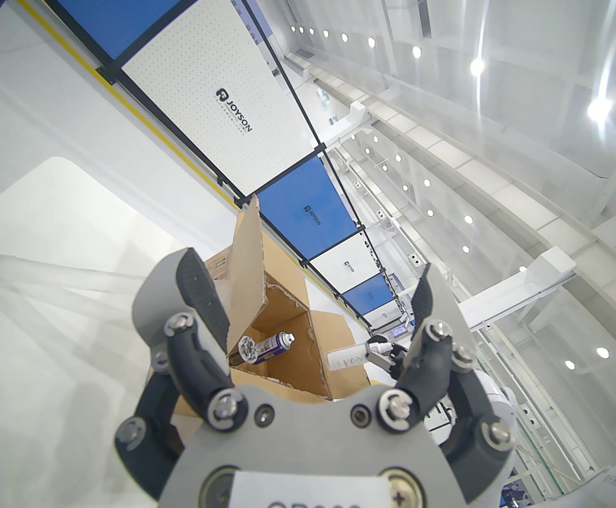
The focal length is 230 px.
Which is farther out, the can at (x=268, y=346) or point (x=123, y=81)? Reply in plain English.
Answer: Depth comparison of the can at (x=268, y=346) and point (x=123, y=81): the farther is point (x=123, y=81).
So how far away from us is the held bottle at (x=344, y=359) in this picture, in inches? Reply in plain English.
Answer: From where the picture was taken, the held bottle at (x=344, y=359) is about 18.6 in away.
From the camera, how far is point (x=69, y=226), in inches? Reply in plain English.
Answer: The camera is separated from point (x=69, y=226) by 13.4 in.
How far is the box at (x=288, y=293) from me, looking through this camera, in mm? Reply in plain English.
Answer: The box at (x=288, y=293) has a depth from the camera of 580 mm.
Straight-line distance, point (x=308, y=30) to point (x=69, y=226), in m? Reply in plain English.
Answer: In the real scene, point (x=308, y=30) and point (x=69, y=226) are separated by 10.635 m, point to point.
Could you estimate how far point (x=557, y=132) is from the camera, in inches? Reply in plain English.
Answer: The range from the camera to point (x=557, y=132) is 137.0 in.
